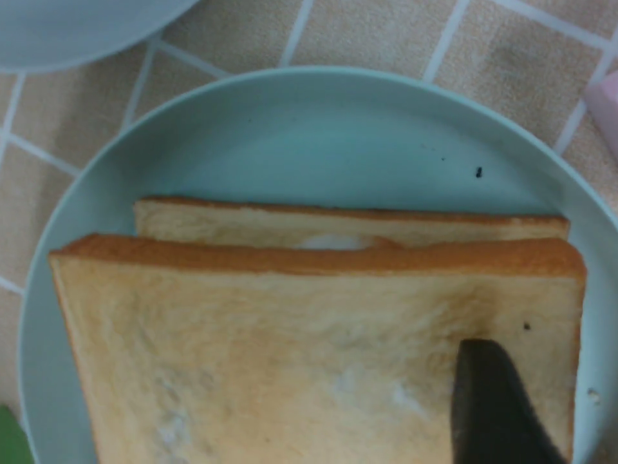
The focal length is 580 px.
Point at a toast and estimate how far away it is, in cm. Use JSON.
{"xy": [265, 355], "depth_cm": 13.6}
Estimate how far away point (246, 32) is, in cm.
18.2
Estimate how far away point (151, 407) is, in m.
0.15
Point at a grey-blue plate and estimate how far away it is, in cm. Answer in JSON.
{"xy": [342, 137], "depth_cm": 17.3}
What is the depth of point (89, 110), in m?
0.20
